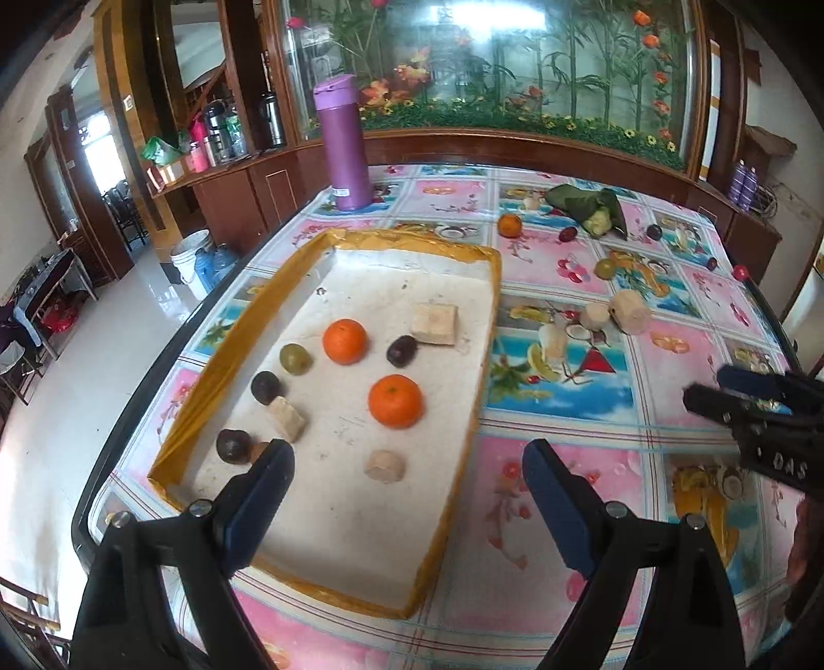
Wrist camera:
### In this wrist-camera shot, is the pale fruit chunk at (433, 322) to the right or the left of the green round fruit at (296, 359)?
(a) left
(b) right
(b)

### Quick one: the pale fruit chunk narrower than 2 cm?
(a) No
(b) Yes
(a)

